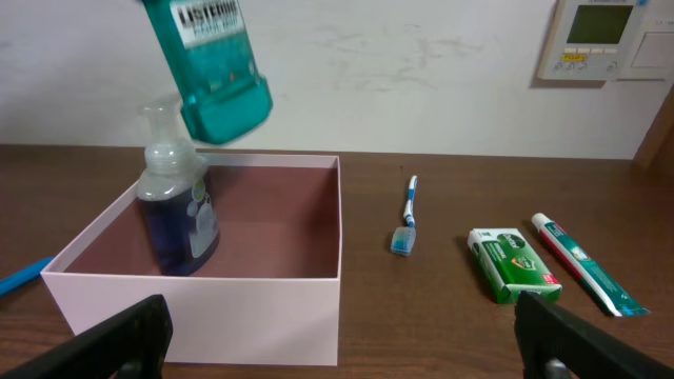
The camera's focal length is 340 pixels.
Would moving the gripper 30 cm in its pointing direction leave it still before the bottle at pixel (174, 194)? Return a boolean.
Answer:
false
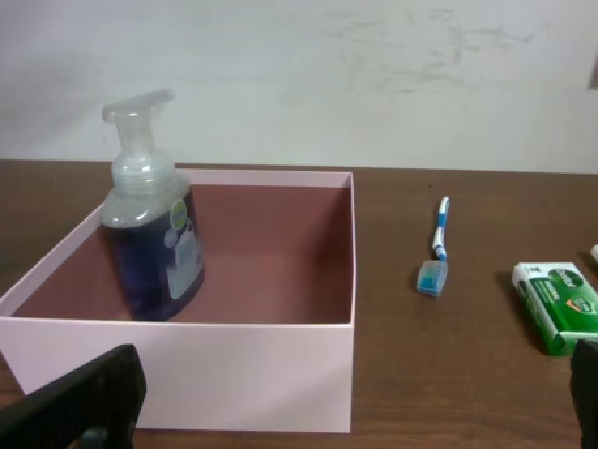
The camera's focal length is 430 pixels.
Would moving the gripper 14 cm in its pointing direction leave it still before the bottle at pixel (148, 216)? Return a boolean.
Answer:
true
